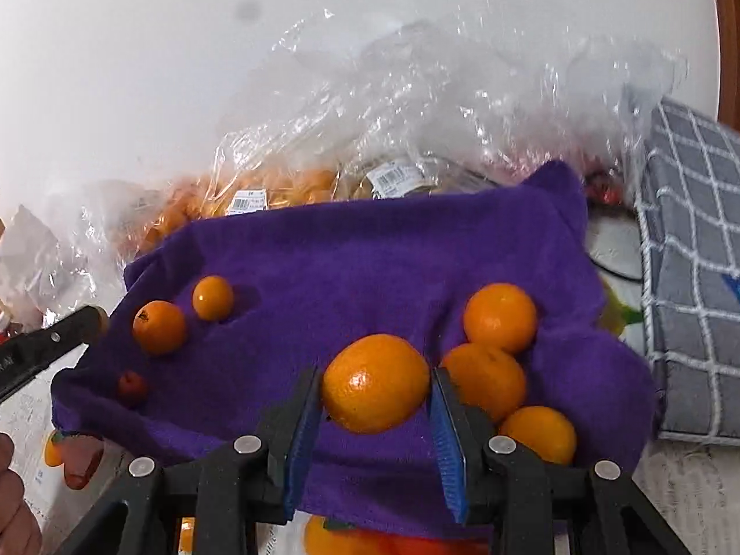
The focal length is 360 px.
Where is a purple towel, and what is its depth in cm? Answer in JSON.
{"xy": [320, 277], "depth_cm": 26.7}
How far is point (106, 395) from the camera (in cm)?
19.1
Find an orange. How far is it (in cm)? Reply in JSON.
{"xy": [375, 382], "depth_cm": 10.3}
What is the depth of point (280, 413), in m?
0.089
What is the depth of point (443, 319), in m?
0.209
